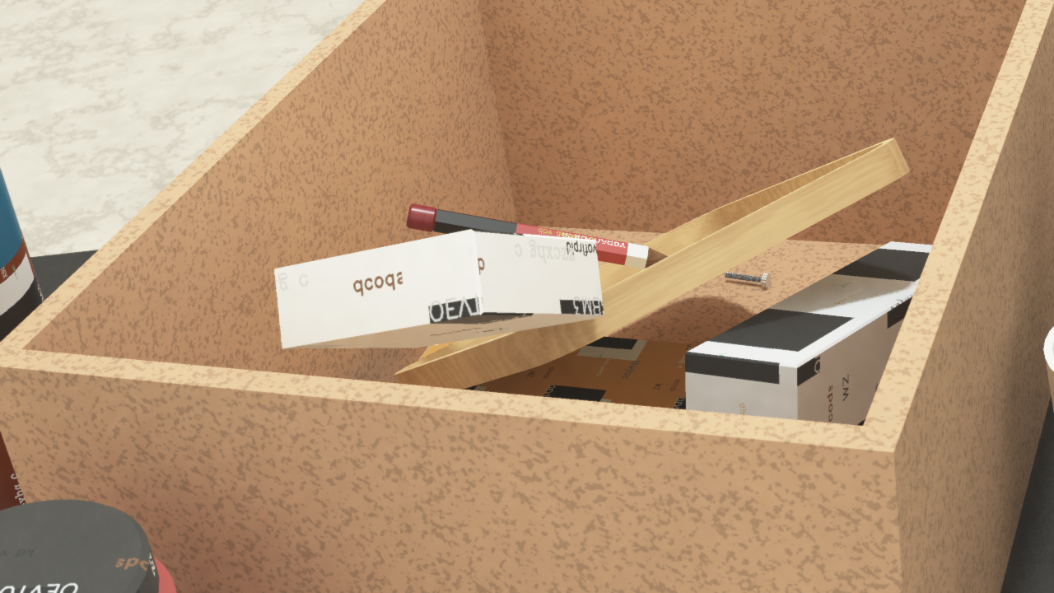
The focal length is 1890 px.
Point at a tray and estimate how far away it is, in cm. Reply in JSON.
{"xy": [672, 268], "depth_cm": 68.3}
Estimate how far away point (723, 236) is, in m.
0.694
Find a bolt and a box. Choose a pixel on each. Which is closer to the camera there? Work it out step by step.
Bolt: at (762, 279), depth ≈ 90.1 cm
Box: at (438, 291), depth ≈ 60.1 cm
Comparison: 60.1 < 90.1
Closer to the camera: box
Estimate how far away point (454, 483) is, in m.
0.565
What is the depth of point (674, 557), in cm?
54.8
